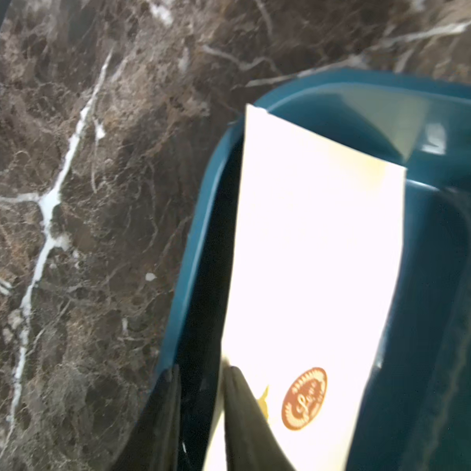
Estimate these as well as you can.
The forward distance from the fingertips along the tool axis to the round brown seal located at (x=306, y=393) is 15 mm.
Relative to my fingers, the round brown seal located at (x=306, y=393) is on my right.
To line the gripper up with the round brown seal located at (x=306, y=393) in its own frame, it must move 31 mm down.
